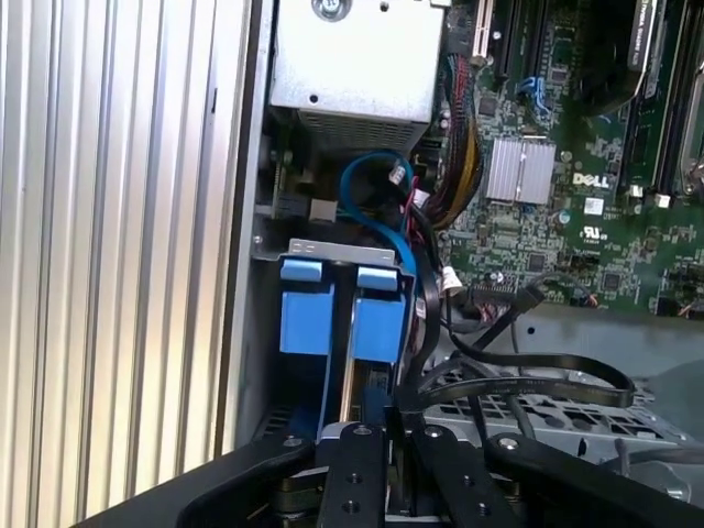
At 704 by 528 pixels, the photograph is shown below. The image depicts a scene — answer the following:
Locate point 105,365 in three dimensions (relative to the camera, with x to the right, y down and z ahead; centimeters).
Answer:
(-19.6, 7.7, 34.1)

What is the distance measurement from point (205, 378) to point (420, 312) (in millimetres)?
204

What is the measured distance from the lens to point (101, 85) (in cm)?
32.3

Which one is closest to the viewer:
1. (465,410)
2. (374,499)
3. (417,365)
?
(374,499)

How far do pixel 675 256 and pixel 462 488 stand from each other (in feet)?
1.050

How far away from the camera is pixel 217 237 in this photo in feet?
1.103

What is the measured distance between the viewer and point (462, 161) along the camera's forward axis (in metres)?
0.235

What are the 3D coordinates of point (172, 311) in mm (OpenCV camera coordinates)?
(-142, 34, 339)

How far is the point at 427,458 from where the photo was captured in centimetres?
10.3

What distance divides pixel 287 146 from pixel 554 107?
213mm

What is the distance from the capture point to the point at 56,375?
0.341 meters

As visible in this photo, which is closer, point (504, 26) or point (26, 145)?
point (504, 26)

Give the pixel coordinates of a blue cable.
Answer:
[344, 187]

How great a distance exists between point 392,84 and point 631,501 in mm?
146

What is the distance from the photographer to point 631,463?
8.71 inches

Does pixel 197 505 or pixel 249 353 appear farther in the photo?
pixel 249 353

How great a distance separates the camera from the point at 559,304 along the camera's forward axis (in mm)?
321

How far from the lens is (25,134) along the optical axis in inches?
12.76
